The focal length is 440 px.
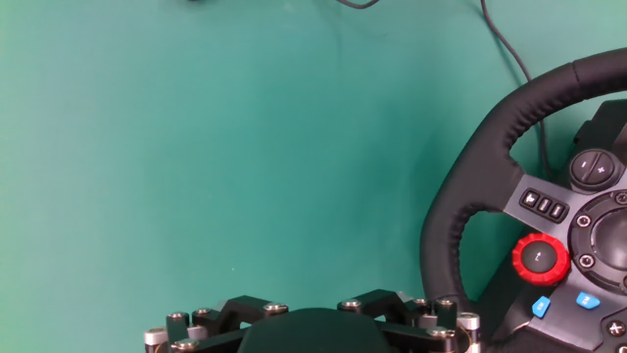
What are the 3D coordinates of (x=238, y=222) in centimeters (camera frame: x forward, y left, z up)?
(44.3, 7.9, -3.9)

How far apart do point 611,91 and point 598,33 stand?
16.7cm

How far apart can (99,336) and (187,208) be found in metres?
0.154

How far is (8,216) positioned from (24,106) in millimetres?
110

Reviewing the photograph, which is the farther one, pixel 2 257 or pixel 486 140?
pixel 2 257

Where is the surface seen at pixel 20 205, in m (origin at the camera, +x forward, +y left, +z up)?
(0.439, 0.295, -0.022)

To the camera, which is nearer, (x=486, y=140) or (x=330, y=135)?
(x=486, y=140)

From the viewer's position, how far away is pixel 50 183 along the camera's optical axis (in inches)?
17.32

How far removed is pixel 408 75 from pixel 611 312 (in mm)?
270

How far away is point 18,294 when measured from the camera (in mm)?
440

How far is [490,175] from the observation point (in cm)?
33.8

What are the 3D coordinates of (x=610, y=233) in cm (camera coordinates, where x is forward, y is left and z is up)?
(28.6, -18.9, -3.3)

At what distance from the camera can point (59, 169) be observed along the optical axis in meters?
0.440

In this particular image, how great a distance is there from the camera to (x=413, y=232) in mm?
442

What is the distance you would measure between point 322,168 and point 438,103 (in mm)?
132

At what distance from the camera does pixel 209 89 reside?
441 millimetres

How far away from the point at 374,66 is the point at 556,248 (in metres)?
0.240

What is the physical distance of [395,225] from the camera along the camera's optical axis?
1.452 ft

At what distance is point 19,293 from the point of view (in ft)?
1.444

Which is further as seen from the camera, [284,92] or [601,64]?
[284,92]

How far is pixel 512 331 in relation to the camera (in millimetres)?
299
